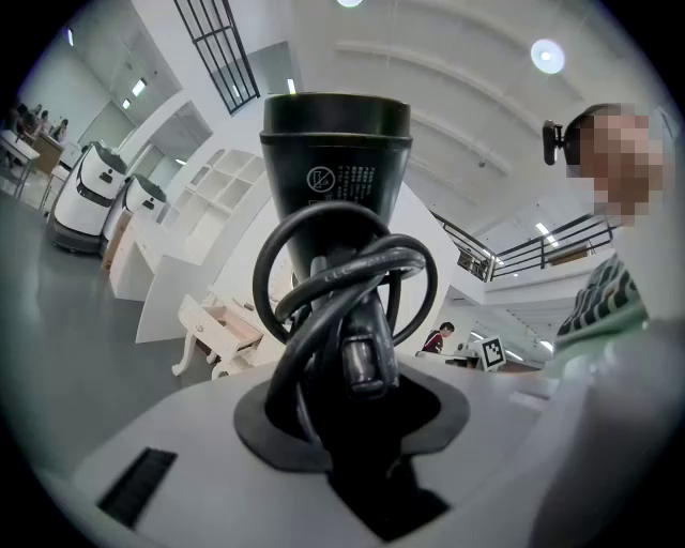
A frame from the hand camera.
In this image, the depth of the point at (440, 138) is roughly 310.6 cm.
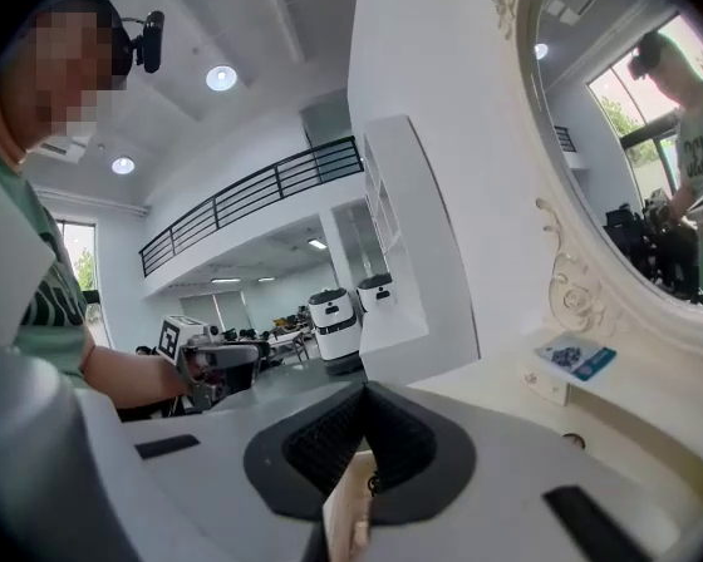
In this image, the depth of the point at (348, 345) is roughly 228.3 cm.
